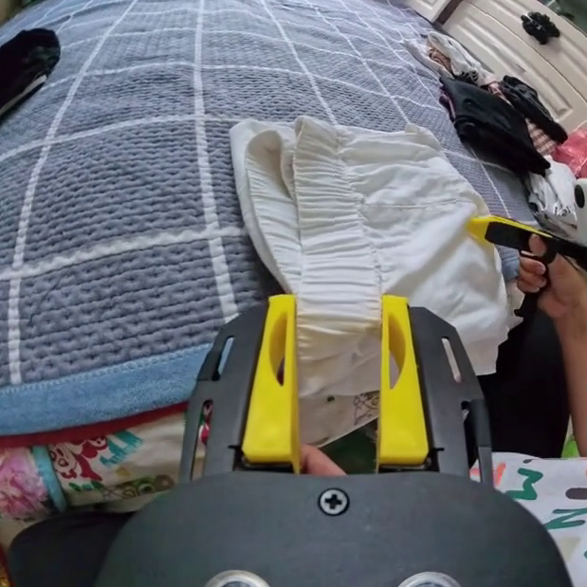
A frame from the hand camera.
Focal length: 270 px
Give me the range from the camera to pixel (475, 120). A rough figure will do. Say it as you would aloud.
four hundred ten millimetres
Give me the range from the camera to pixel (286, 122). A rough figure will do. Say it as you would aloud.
two hundred ninety-one millimetres
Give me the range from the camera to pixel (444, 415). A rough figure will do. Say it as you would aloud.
sixty-three millimetres
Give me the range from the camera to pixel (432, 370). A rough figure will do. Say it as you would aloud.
seventy-seven millimetres
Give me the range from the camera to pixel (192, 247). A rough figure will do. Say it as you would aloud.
two hundred two millimetres
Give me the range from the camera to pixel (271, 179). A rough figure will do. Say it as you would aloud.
two hundred seventeen millimetres
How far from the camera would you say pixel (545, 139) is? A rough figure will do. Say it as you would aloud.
five hundred twelve millimetres
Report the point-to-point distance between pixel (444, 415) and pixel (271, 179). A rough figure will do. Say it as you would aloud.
two hundred twelve millimetres
